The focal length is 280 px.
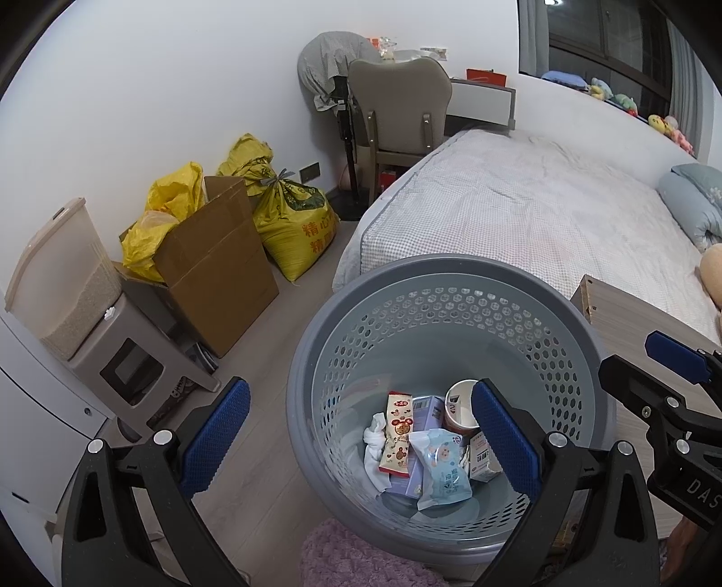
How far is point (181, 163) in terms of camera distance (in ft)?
2.592

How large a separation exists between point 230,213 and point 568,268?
0.911 m

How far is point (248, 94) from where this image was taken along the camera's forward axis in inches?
34.98

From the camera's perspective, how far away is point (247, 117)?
37.25 inches

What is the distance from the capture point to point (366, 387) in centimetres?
32.2

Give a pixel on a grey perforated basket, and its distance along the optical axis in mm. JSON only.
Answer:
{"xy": [451, 276], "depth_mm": 273}

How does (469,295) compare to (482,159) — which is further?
(482,159)

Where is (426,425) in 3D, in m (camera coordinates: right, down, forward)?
(0.090, 0.171, 0.350)

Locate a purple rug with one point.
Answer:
(352, 560)

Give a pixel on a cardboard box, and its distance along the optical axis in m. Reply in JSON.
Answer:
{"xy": [212, 267], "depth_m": 0.791}

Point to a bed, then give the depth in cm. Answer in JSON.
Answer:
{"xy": [519, 212], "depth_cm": 55.3}

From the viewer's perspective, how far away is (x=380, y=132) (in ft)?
3.727

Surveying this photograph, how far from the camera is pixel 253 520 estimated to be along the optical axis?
0.591 meters

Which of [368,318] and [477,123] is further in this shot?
[477,123]

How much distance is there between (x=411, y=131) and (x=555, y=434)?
1.288 meters

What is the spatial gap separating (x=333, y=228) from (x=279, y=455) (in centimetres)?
102.1

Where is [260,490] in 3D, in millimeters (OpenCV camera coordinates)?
(-307, 572, 661)

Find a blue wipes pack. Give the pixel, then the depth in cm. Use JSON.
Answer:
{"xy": [440, 468], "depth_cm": 28.5}

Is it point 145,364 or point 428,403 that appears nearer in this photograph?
point 428,403

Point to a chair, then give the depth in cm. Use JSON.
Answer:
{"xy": [397, 113], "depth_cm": 101.3}

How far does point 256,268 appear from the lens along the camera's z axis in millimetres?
997

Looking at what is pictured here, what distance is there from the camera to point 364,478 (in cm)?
30.5

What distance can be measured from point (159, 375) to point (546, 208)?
1.191 m
